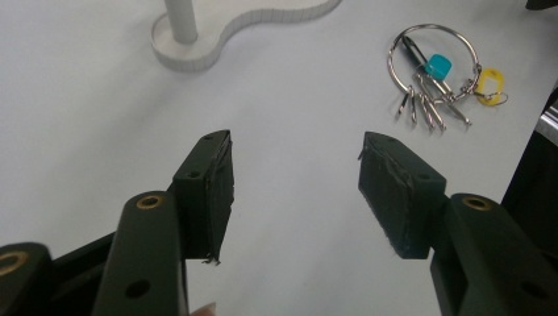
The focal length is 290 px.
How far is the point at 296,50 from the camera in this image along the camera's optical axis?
0.268 metres

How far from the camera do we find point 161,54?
0.235m

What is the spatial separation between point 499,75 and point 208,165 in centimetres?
33.6

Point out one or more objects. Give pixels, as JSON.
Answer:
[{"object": "key ring", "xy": [436, 73]}]

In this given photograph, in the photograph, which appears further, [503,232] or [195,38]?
[195,38]

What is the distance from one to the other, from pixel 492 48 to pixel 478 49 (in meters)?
0.020

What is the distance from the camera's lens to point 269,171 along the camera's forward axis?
0.224 meters

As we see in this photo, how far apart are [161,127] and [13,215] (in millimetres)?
109

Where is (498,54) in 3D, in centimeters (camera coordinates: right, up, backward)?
(23.9, 11.3, -30.9)

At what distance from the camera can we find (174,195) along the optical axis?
3.04 inches

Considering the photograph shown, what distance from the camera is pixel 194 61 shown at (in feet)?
0.778

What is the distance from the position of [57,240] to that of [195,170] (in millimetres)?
170

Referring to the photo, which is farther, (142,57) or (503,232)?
(142,57)

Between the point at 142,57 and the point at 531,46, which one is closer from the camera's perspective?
the point at 142,57

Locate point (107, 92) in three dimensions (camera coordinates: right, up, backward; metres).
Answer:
(-0.137, 0.052, -0.227)

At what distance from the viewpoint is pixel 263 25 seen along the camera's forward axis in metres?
0.273

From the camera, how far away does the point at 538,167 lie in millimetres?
351

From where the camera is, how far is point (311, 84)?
25.8 centimetres
